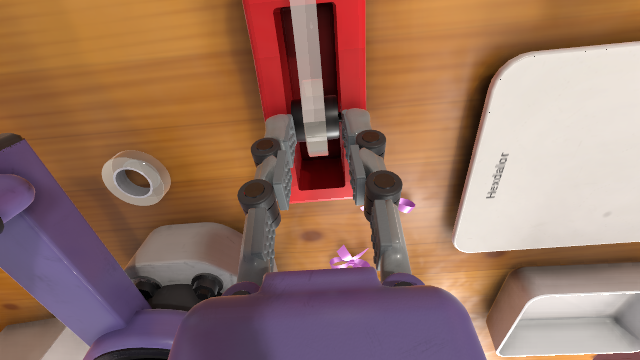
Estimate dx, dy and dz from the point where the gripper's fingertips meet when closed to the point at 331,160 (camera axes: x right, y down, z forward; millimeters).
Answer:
(9, 4, 66)

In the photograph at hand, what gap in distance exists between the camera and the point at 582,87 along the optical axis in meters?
0.166

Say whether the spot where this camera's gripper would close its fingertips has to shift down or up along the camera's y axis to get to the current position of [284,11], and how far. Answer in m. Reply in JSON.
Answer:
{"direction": "up", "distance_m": 0.075}

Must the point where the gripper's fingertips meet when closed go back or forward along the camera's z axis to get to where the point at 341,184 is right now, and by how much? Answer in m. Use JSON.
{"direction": "forward", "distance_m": 0.039}

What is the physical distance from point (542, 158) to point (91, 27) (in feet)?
1.016

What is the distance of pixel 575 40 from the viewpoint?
0.168m

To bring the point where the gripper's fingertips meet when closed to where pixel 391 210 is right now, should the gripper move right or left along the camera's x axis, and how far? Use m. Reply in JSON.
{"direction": "right", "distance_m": 0.024}

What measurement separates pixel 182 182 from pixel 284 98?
0.136 metres

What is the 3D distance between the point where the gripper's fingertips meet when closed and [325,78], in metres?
0.060

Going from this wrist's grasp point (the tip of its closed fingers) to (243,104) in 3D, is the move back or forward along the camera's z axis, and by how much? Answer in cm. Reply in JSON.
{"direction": "forward", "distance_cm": 5.9}

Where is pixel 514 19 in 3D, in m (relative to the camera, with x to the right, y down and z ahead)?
(0.117, -0.097, 0.162)

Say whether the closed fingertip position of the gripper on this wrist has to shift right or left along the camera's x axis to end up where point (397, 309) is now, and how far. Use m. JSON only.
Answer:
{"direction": "right", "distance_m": 0.016}

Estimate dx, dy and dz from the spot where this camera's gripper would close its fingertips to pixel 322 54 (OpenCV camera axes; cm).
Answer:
(0.2, -5.7, 3.1)

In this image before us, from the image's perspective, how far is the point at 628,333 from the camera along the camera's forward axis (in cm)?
31.8

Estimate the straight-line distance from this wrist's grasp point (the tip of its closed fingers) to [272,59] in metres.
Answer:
0.048

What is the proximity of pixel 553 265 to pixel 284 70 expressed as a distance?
0.331m

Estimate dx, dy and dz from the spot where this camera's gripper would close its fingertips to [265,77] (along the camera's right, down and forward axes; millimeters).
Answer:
(-27, -34, 7)

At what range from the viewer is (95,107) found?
0.189m

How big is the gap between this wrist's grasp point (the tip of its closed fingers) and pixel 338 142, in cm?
6.5

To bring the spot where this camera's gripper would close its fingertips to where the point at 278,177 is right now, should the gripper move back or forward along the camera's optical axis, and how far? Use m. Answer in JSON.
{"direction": "back", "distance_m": 0.027}
